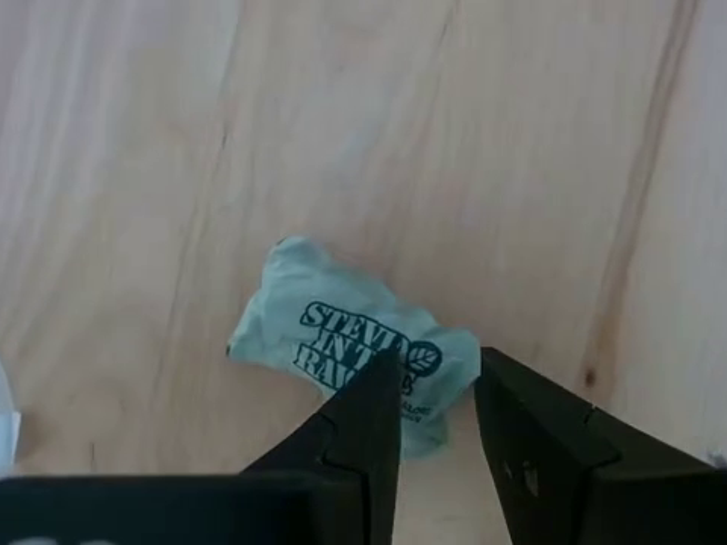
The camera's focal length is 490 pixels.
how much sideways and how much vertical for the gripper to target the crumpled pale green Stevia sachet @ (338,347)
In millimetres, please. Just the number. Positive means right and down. [-20, -5]
